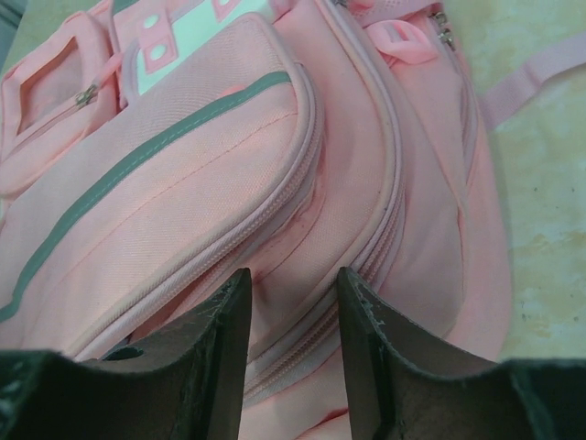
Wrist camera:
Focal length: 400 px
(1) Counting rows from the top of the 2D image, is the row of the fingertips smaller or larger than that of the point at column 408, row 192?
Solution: larger
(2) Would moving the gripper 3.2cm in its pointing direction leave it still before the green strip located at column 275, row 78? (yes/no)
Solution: yes
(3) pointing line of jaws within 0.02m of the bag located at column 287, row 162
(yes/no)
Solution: no
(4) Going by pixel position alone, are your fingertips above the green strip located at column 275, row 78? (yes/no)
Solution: no
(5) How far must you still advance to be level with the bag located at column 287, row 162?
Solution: 26mm
